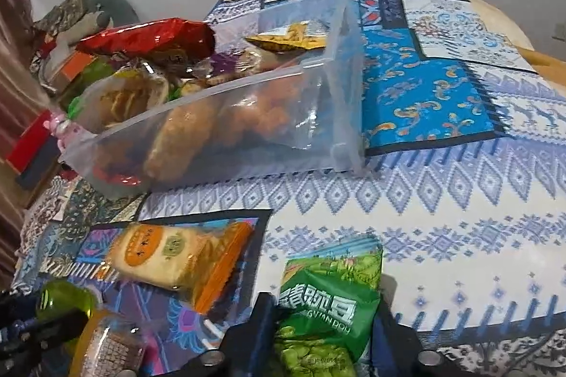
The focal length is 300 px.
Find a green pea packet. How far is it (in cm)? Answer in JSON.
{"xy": [330, 285], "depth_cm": 10.6}
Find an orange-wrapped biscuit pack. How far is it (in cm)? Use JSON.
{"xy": [188, 260], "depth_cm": 13.6}
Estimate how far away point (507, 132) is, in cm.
14.8
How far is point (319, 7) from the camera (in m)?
0.208
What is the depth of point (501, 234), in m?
0.122
